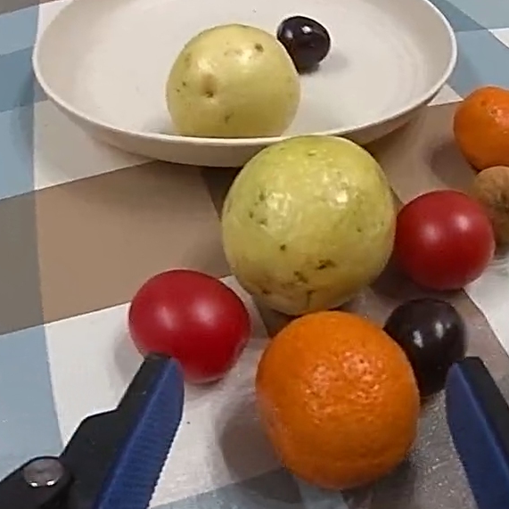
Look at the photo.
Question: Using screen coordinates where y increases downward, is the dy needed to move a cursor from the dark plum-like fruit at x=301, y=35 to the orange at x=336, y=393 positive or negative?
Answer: positive

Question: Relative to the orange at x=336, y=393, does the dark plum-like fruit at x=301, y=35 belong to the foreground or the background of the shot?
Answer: the background

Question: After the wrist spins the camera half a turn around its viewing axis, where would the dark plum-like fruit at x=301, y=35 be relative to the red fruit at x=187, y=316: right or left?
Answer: left

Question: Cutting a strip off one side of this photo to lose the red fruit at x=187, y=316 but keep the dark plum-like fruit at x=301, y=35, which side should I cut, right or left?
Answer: left

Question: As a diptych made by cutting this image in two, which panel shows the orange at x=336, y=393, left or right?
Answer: right

